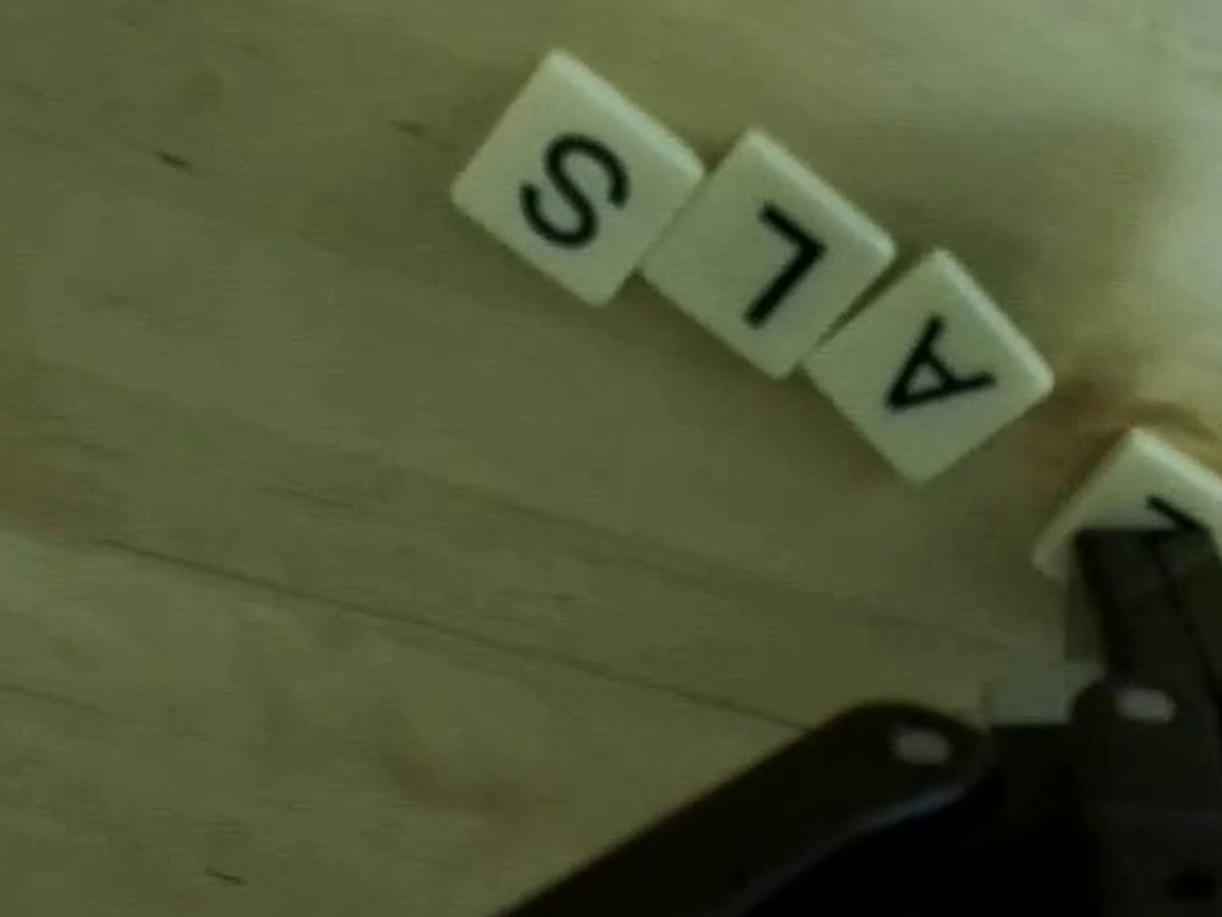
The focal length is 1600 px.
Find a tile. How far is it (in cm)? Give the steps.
Position in the image: (771, 258)
Edge pixels: (694, 198), (843, 316)
Size in the image = sqrt((843 - 694)^2 + (316 - 198)^2) = 190 px
True size: about 1.9 cm
Depth = focal length * true size / size in the image = 1600 * 1.9 / 190 = 16.0 cm
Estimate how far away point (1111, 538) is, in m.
0.16
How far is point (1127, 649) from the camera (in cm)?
14.0
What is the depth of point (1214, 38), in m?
0.15
